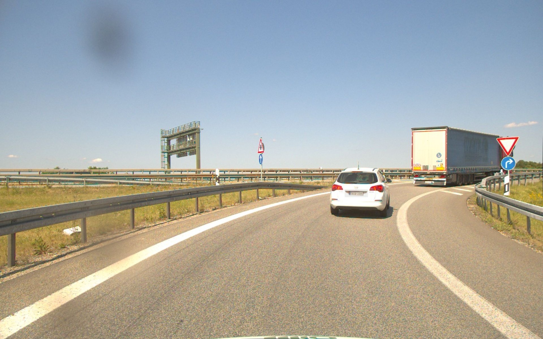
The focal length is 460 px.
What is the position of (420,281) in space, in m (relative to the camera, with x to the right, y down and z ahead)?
(1.96, 1.48, 6.18)

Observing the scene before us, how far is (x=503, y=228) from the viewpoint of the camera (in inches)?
475

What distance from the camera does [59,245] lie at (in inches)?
322

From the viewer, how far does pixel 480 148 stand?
37.7 metres

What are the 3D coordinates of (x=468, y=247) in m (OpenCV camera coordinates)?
(3.76, 1.50, 8.92)

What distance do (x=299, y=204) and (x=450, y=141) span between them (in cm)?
1896

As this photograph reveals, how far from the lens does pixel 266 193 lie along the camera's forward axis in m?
22.3

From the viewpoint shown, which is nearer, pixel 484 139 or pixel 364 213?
pixel 364 213

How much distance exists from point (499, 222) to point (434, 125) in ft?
64.7

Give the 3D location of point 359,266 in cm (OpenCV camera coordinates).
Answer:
(128, 145, 698)

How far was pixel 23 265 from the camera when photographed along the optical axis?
650cm

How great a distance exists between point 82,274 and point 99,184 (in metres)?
27.3

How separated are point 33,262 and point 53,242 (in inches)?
64.7

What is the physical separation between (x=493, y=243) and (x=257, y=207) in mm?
7777

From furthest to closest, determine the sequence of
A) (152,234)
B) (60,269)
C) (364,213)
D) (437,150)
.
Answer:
(437,150), (364,213), (152,234), (60,269)

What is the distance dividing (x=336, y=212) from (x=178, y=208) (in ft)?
17.4

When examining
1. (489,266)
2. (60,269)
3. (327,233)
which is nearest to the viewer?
(60,269)

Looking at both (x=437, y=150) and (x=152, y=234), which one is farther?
(x=437, y=150)

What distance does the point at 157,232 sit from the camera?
9.52 m

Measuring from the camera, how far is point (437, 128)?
3158 cm

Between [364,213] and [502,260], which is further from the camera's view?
[364,213]

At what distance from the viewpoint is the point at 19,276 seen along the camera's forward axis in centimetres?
574

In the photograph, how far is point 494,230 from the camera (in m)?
11.5
